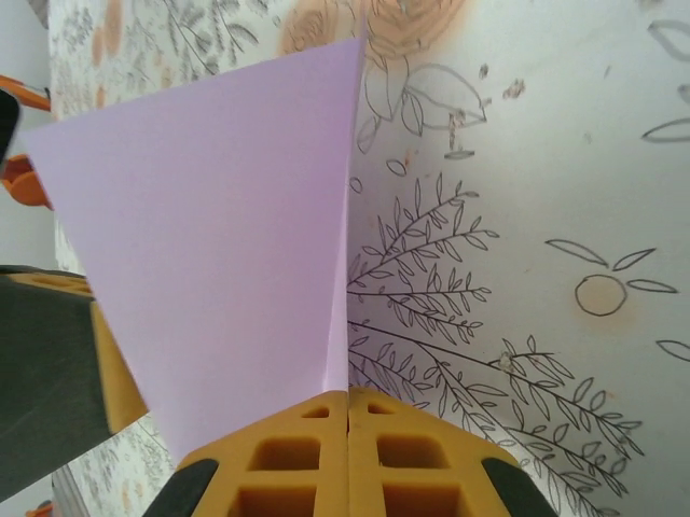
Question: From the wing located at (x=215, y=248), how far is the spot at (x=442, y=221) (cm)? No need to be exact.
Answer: 6 cm

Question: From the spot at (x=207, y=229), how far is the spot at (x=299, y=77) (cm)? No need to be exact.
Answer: 4 cm

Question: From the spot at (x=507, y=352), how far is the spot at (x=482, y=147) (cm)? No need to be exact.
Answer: 5 cm

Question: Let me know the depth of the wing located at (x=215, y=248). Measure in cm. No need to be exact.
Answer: 10 cm

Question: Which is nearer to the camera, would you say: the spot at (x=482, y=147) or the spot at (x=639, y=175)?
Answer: The spot at (x=639, y=175)

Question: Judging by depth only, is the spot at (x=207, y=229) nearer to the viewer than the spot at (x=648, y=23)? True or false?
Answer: False

